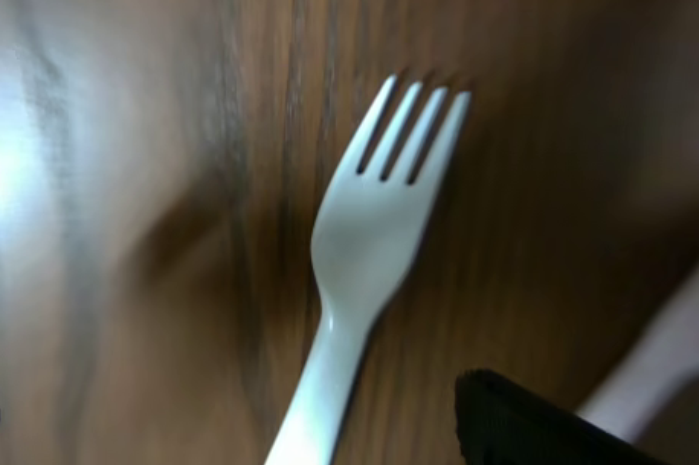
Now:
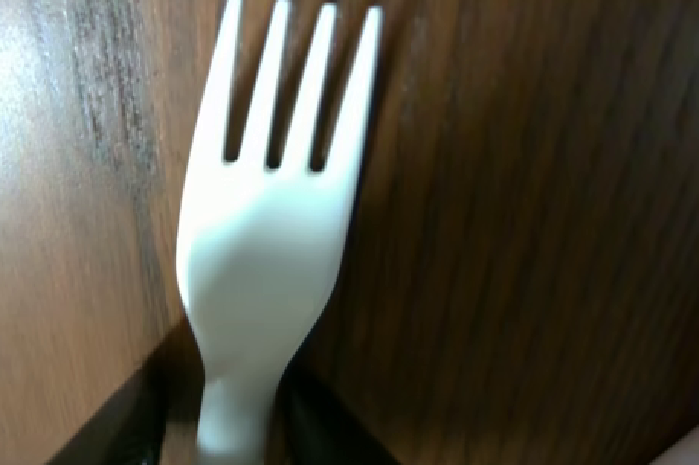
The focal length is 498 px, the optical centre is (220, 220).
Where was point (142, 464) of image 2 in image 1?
on the gripper
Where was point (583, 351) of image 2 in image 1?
[530, 300]
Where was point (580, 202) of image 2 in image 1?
[513, 194]
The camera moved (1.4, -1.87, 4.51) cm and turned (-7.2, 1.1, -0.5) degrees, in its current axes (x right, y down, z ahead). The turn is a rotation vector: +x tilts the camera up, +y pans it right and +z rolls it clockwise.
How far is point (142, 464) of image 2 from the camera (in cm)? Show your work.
Match in image 1: it moves with the camera, so can't triangulate
Depth: about 8.3 cm
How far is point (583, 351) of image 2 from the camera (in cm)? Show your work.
Match in image 1: (530, 300)
Lens distortion: small
With the camera's turn undone = (530, 300) rotated by (7.2, -1.1, 0.5) degrees = (513, 239)
Disparity in y = 239 - 351 = -112 px
Pixels from centre = 239 - 220 = 19 px
Depth = (focal length * move down - pixels from centre * move ahead) / disparity = (498 * (-1.87) - 19 * 4.51) / (-112) = (-931.26 - 85.69) / (-112) = -1016.95 / (-112) = 9.1 cm
